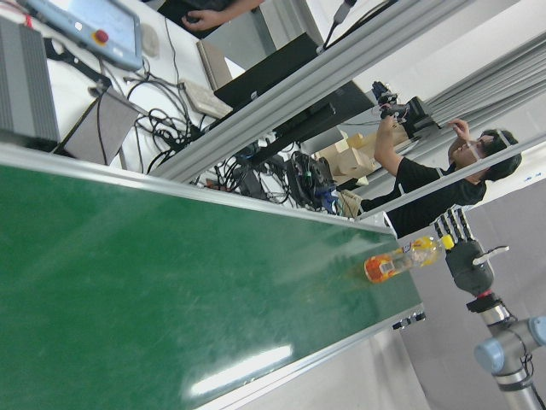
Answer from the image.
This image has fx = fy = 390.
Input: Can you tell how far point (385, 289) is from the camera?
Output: 1067 mm
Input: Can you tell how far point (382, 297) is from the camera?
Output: 1024 mm
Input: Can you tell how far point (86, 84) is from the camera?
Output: 865 mm
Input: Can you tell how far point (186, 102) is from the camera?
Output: 1167 mm
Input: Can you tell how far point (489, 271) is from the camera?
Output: 1152 mm
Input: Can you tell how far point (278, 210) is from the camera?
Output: 734 mm
